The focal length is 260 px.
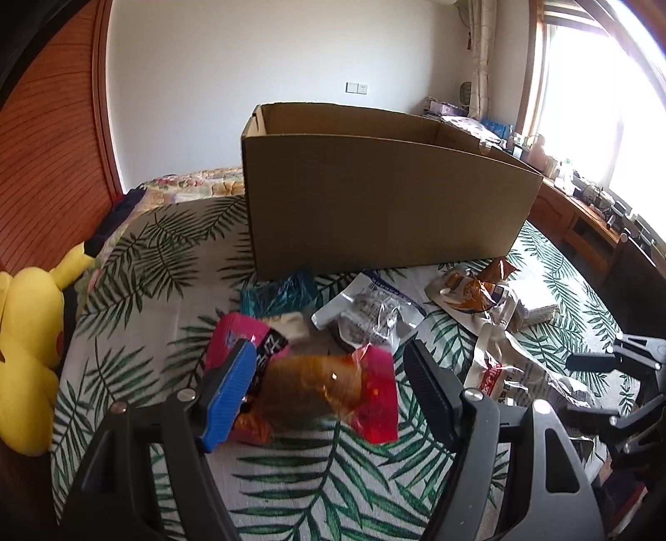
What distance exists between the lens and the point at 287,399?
11.9 cm

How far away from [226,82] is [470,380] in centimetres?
199.5

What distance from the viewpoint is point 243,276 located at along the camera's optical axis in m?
0.217

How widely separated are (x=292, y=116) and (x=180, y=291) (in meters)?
0.278

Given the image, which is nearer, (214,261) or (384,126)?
(214,261)

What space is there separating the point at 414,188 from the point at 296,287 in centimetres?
11.6

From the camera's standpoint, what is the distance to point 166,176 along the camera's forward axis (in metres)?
1.041

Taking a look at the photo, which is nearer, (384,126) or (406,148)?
(406,148)

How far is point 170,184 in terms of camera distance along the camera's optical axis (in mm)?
908

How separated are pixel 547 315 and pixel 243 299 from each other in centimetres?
29.8

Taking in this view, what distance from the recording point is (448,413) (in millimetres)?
66

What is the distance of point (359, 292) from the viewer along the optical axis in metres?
0.195

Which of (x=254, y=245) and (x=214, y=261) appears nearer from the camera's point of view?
(x=254, y=245)

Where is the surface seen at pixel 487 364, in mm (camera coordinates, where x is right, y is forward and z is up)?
(117, 158, -66)

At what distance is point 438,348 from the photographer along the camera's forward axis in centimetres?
17.7

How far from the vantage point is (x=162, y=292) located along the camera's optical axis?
0.192m

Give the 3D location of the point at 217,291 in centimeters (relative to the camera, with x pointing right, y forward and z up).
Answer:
(-9.6, 20.1, -1.2)

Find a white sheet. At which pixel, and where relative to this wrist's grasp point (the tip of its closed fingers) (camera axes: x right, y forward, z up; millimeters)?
(137, 291), offset (-181, 58, 21)
